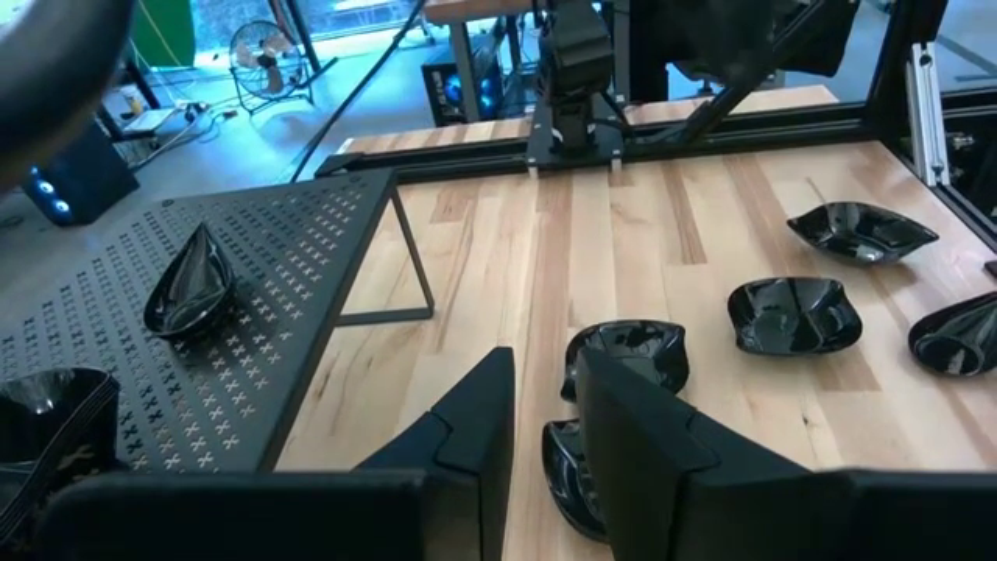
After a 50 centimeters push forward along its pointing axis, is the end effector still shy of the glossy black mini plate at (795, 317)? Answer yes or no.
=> No
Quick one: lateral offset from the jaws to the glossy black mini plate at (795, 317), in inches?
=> Right: 8 inches
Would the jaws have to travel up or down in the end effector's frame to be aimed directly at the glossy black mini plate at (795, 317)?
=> Down
